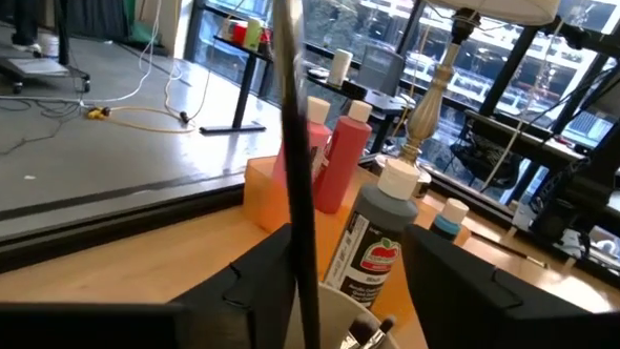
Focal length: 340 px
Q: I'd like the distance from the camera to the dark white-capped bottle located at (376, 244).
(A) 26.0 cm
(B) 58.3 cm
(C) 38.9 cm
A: (A) 26.0 cm
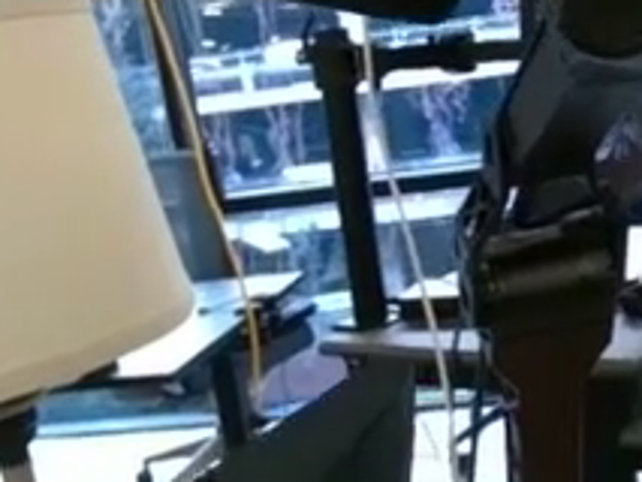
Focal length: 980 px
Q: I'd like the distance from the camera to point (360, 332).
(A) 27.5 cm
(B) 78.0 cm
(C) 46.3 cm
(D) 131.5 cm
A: (D) 131.5 cm
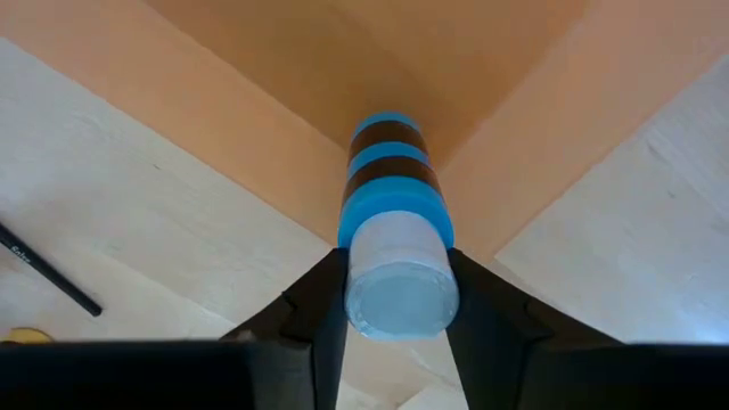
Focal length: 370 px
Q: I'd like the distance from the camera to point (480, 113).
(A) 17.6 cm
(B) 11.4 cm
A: (A) 17.6 cm
